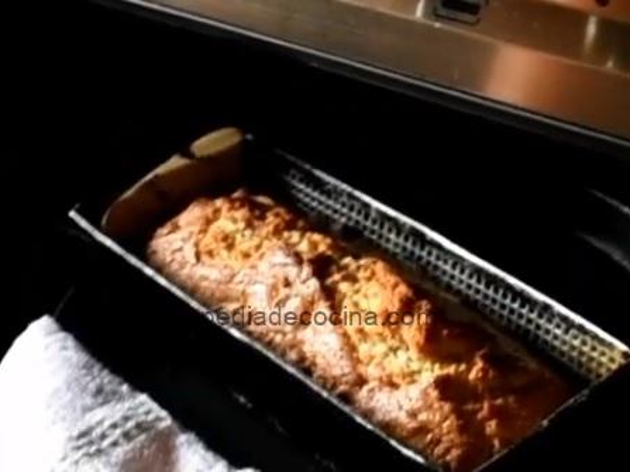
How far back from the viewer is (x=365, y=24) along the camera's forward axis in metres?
0.55

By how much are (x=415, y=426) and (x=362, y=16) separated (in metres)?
0.22

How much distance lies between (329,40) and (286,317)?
0.67 ft

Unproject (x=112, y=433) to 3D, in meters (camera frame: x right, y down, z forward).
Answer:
(-0.11, 0.11, 0.74)

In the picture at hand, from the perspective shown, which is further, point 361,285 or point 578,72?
point 361,285

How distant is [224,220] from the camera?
0.78m

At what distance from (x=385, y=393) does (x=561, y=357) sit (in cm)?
10

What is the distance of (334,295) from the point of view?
0.74 meters

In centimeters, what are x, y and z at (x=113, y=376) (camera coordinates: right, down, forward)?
(-12, 8, 77)

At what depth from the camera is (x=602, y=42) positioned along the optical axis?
50 centimetres

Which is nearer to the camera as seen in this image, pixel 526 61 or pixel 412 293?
pixel 526 61

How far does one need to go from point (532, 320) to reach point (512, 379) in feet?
0.13

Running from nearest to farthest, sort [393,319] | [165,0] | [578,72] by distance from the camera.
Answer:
[578,72]
[165,0]
[393,319]

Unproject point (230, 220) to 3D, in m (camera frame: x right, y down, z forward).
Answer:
(-0.05, -0.01, 0.78)

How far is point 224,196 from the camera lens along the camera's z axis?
2.65 feet

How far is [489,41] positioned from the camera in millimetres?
522

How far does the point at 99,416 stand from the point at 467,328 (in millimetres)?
214

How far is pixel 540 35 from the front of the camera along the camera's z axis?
51 centimetres

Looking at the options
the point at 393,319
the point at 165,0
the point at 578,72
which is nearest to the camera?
the point at 578,72

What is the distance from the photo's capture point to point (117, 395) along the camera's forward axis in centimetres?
76

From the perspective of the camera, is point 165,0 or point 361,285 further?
point 361,285

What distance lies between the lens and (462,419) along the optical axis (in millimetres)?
669

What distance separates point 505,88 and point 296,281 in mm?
239
